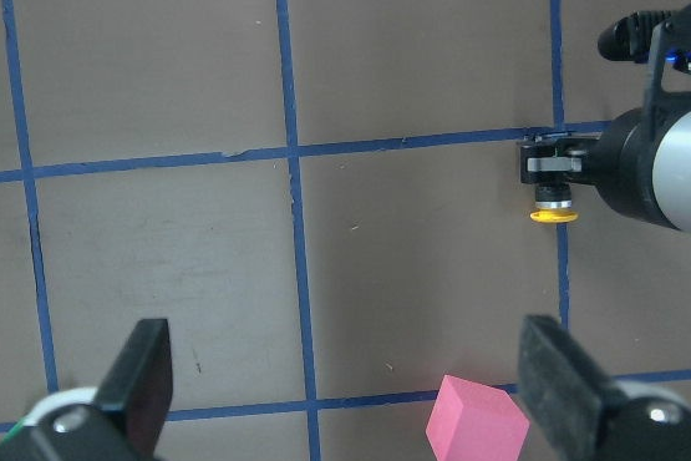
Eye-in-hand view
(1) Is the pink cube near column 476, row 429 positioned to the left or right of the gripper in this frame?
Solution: right
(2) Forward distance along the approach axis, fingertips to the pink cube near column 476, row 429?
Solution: Around 281 mm to go.
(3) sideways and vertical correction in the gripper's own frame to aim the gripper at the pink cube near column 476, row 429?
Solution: It's 124 mm right and 221 mm down in the gripper's frame.
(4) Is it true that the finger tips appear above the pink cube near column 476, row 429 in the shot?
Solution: Yes.
